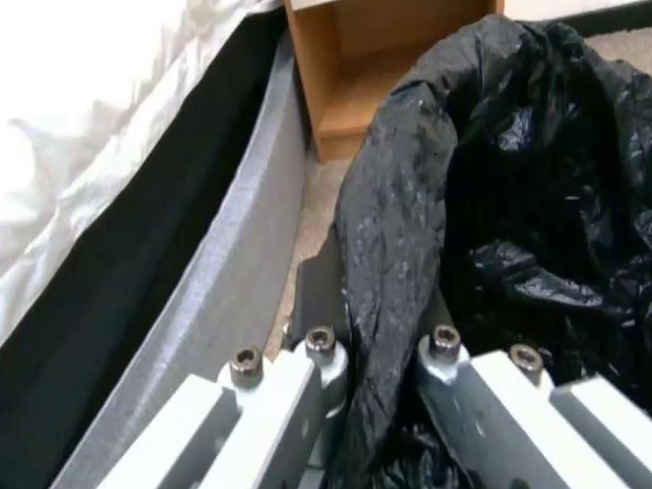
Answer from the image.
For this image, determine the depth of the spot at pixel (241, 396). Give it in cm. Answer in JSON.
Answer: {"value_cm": 8.7}
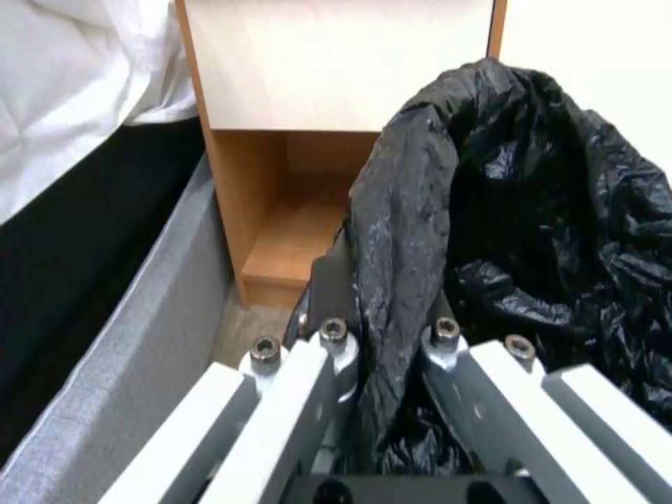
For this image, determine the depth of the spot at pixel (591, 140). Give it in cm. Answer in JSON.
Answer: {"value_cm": 16.9}
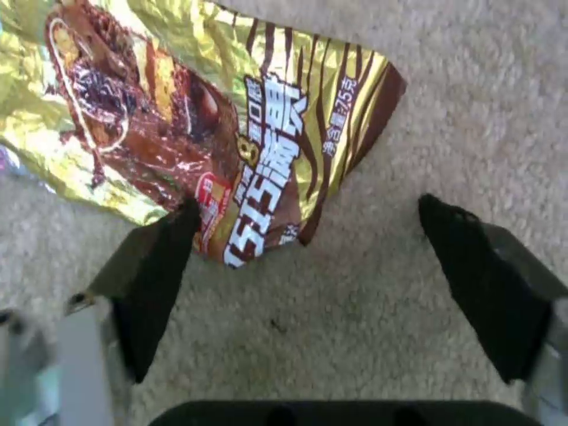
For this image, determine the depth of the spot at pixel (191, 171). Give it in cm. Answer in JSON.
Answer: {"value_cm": 10.5}
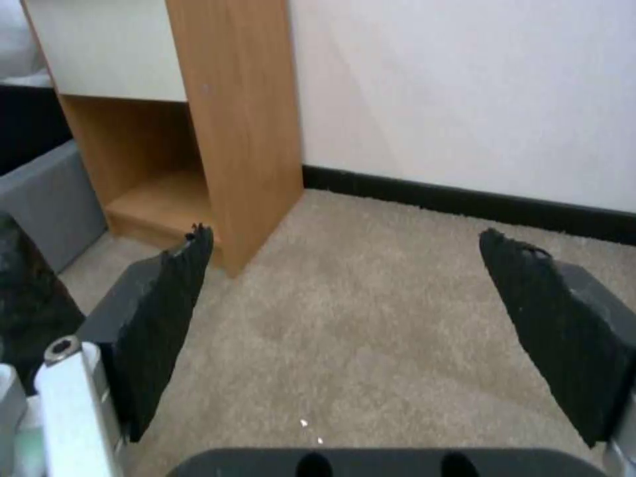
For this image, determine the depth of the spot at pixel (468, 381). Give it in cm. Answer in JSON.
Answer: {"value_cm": 46.1}
